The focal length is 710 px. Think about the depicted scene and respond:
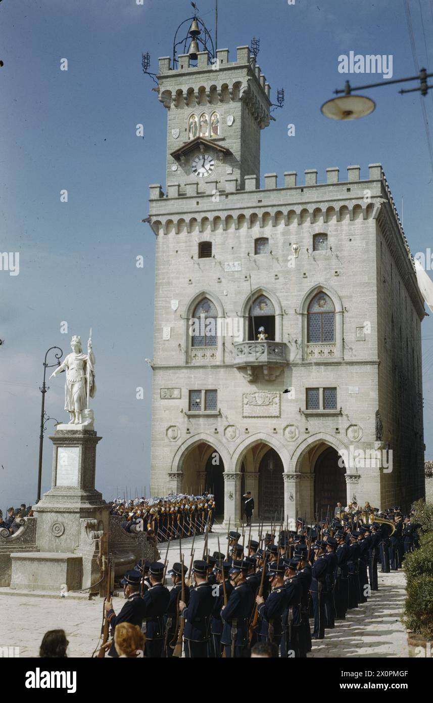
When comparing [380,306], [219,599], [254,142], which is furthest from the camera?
[254,142]

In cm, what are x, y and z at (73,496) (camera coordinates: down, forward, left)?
(345, 1677, 341)

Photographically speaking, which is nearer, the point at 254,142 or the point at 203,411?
the point at 203,411

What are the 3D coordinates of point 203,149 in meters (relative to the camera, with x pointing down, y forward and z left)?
(-11.09, 38.84, 0.70)

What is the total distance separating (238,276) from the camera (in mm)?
35500

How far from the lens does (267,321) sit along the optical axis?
35.8 metres

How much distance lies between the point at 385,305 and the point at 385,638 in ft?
83.3

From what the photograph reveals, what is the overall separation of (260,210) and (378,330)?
27.8 ft

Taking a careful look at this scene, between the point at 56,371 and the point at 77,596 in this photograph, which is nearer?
the point at 77,596

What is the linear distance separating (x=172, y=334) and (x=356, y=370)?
9.56 meters

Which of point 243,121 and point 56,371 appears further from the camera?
point 243,121

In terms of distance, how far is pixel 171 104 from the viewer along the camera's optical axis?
39844 millimetres

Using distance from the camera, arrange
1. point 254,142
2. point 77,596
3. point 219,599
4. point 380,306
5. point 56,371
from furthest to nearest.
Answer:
point 254,142 > point 380,306 > point 56,371 > point 77,596 > point 219,599

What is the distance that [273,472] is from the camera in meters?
37.5

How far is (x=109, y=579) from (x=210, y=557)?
4525 millimetres

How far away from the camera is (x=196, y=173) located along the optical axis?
128 feet

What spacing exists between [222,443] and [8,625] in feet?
74.1

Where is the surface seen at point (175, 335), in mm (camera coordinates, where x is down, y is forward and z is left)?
(-842, 36188, 2125)

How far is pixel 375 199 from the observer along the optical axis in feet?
111

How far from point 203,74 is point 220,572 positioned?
112ft

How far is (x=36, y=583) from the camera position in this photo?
15.6 meters

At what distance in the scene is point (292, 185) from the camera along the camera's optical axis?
35.6 meters

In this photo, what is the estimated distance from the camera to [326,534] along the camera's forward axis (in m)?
17.6
